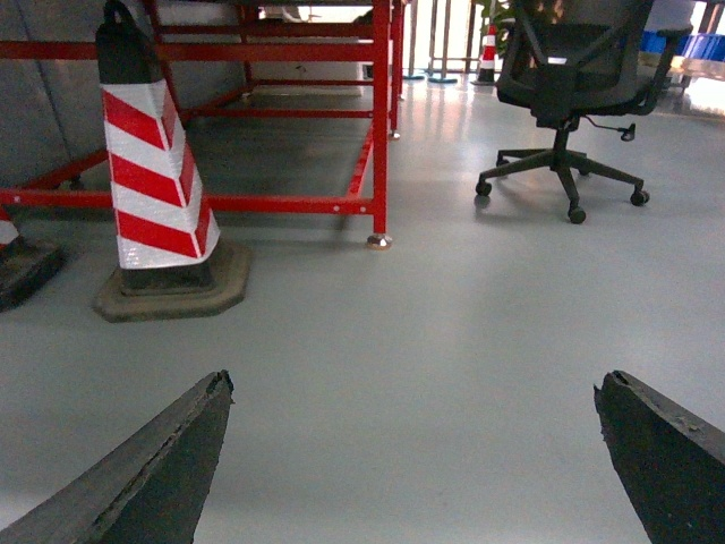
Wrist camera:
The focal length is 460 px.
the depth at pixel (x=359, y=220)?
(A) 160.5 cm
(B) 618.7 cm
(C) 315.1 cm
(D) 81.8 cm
A
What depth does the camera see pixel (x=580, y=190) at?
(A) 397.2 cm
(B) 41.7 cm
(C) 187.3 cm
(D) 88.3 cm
C
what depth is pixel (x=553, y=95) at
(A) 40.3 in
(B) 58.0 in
B
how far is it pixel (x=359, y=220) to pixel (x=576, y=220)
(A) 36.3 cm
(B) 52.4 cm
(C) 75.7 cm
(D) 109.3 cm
C
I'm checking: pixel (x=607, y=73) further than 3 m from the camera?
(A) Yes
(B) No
B
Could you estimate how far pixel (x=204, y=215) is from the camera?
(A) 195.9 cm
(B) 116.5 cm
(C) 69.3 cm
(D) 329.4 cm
B
